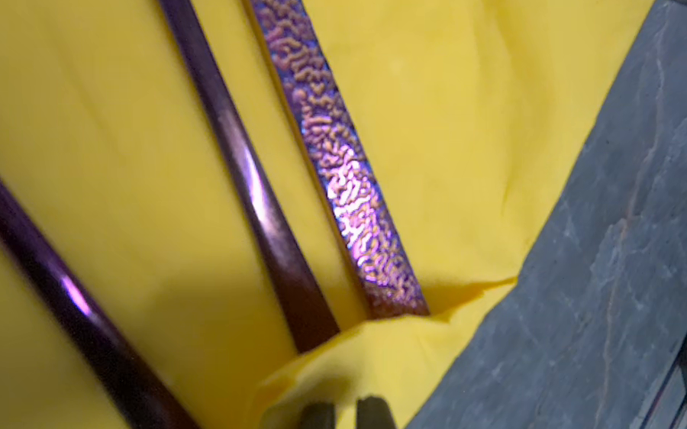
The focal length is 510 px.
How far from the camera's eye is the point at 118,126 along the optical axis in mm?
80

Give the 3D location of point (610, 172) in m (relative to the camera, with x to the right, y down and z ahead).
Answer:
(0.096, -0.015, 0.186)

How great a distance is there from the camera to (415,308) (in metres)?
0.124

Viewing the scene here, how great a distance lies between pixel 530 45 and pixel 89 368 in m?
0.112

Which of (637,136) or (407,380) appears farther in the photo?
(637,136)

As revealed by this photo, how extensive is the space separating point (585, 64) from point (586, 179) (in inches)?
2.36

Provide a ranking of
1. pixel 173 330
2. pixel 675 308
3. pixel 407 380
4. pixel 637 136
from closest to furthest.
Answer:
pixel 173 330, pixel 407 380, pixel 637 136, pixel 675 308

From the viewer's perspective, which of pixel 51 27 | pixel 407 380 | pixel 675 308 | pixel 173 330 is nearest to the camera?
pixel 51 27

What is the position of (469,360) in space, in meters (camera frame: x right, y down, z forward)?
(0.036, 0.038, 0.155)

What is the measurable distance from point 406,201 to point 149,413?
0.064 meters

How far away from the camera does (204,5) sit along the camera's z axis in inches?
3.28

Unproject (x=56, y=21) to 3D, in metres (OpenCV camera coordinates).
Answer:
(-0.042, -0.026, 0.071)

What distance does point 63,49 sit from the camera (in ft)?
0.239

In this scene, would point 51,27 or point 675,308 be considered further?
point 675,308

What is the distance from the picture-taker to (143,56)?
0.080m

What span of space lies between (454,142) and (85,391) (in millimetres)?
87

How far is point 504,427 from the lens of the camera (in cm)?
17.3

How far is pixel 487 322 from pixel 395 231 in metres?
0.056

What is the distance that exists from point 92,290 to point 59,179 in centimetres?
1.8

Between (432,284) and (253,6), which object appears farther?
(432,284)

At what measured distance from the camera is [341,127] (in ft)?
0.338

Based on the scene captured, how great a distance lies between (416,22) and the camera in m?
0.107

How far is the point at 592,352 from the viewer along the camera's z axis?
0.202 metres
